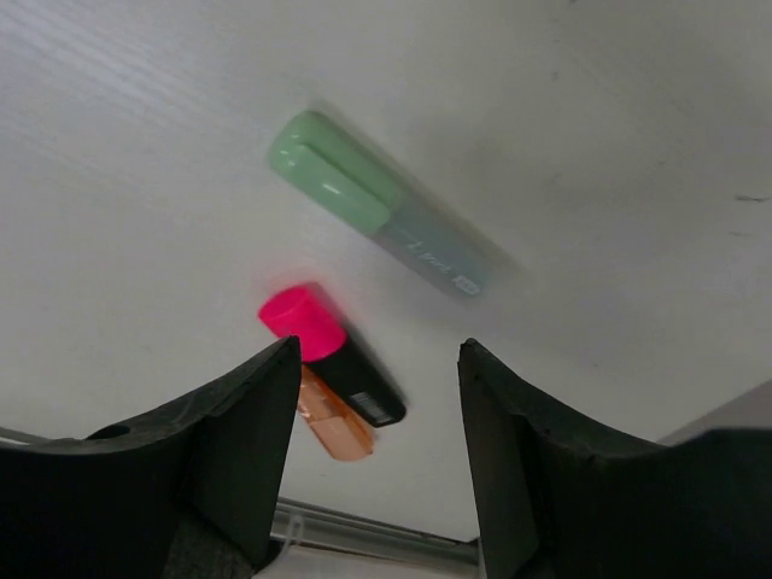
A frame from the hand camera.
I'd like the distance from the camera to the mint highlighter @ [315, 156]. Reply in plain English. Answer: Close to 6.1 in.
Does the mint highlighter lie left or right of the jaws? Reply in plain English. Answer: Left, judging by the image.
